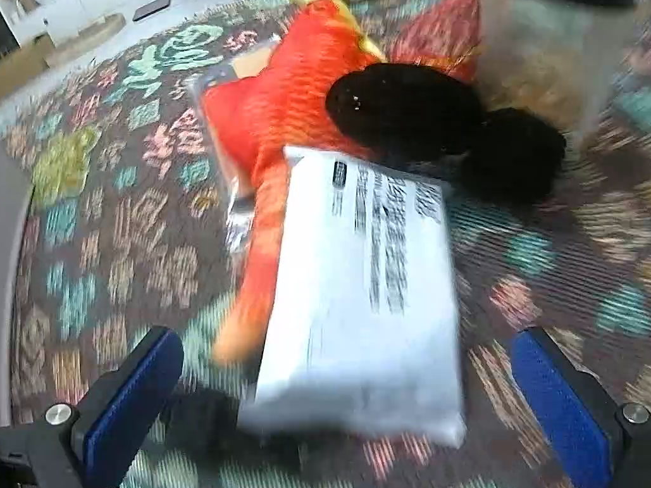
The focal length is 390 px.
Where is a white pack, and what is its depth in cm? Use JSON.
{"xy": [362, 340], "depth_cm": 12.3}
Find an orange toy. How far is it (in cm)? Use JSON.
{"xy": [260, 114], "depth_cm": 18.4}
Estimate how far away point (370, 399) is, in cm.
11.8
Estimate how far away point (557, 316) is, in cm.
15.3
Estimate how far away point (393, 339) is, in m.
0.125
